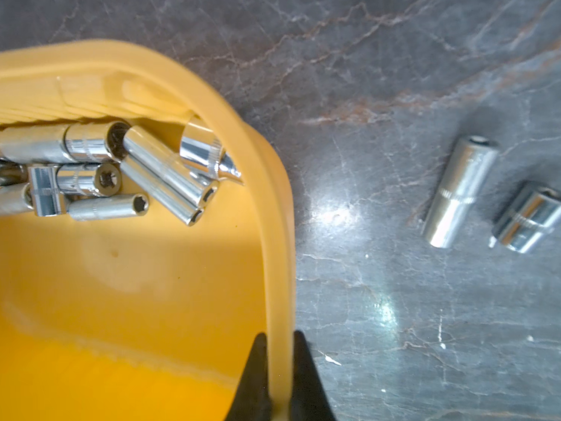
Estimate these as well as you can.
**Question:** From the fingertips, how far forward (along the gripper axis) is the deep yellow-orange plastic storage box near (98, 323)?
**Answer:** Roughly 6 cm

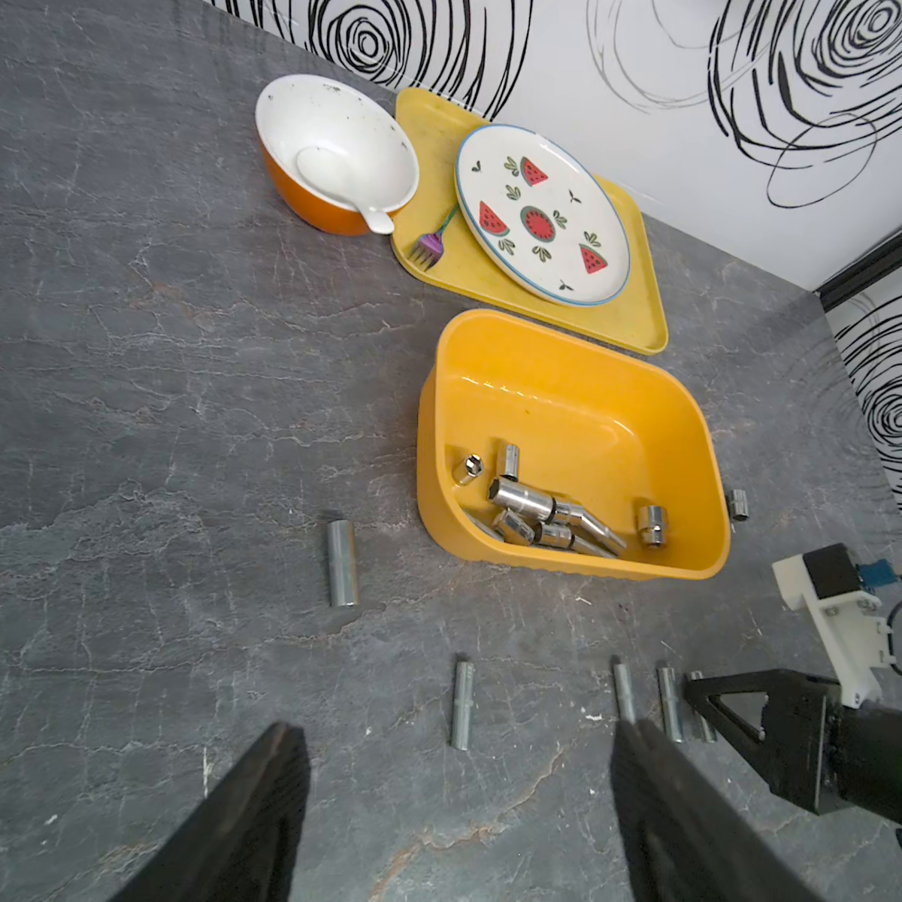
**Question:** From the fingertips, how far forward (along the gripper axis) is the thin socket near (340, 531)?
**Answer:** Roughly 19 cm

